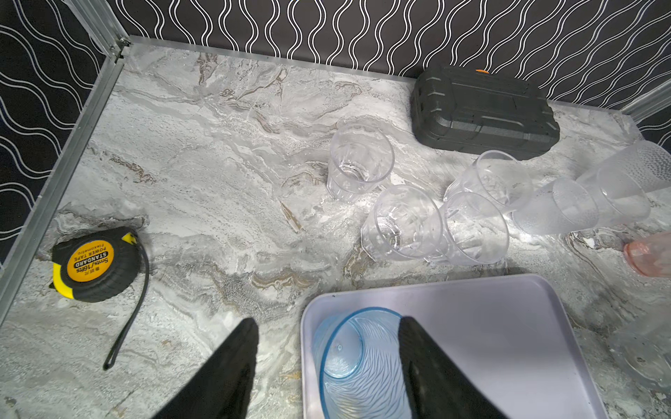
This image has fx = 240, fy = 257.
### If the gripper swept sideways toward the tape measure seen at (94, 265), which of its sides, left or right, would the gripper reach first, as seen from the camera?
right

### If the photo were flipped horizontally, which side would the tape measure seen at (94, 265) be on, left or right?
right

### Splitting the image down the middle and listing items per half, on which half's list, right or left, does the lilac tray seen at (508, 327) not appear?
left

